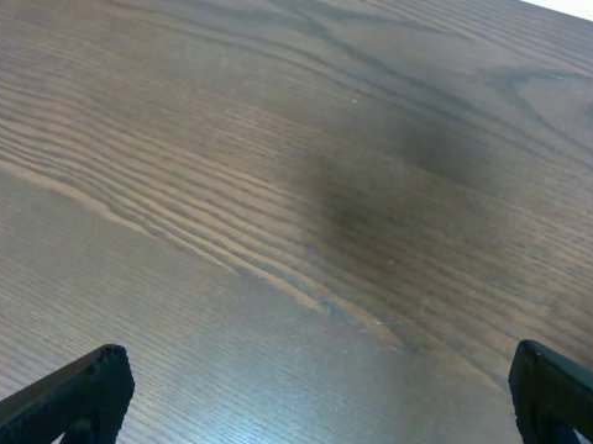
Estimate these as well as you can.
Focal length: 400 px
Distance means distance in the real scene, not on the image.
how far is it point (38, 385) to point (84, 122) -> about 0.357 m
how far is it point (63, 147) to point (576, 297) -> about 0.447 m
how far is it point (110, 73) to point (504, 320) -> about 0.410 m
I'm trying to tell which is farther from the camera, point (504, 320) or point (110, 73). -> point (110, 73)
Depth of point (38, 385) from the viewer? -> about 0.073 m
